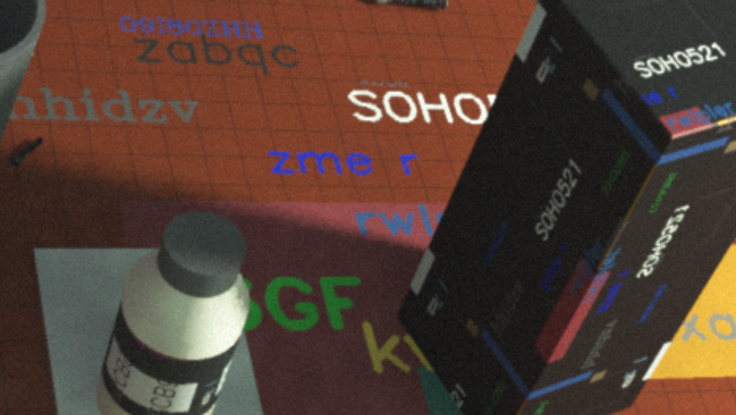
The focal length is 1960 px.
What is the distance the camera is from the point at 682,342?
2.867ft

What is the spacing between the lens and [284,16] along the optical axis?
0.946 metres

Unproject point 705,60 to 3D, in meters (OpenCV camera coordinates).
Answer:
(0.120, -0.052, 0.694)

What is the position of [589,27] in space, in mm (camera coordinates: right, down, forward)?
(78, -63, 689)

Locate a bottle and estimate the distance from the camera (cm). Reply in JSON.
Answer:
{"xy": [174, 333], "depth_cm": 71.2}

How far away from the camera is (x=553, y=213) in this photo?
0.728 metres

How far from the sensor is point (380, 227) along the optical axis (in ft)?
2.857

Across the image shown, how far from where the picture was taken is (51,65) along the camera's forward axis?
2.894 ft

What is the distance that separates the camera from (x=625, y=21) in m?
0.697

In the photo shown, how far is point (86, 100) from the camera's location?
87.4 centimetres

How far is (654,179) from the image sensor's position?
2.231 feet
